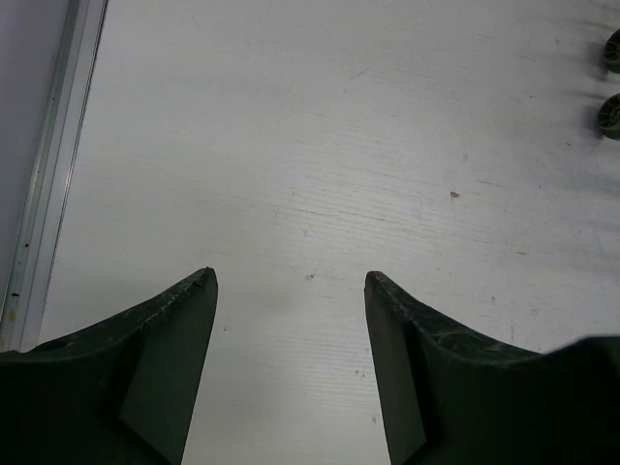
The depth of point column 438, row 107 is 10.8 inches.
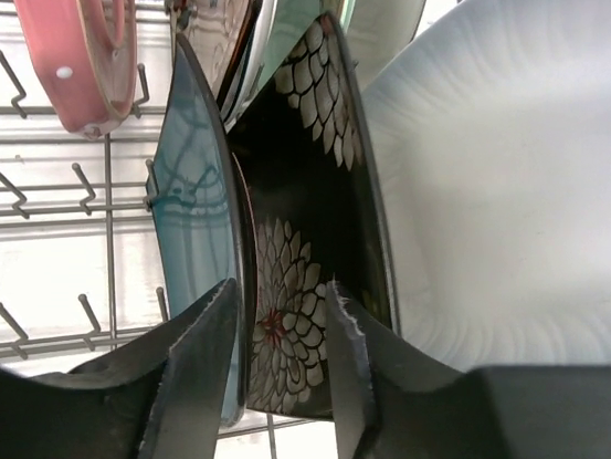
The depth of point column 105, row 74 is 10.1 inches.
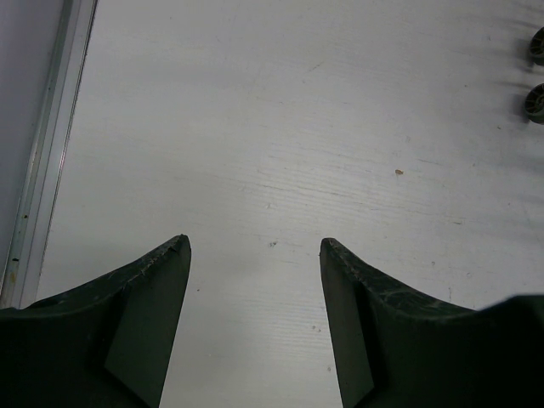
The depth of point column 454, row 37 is 11.4 inches.
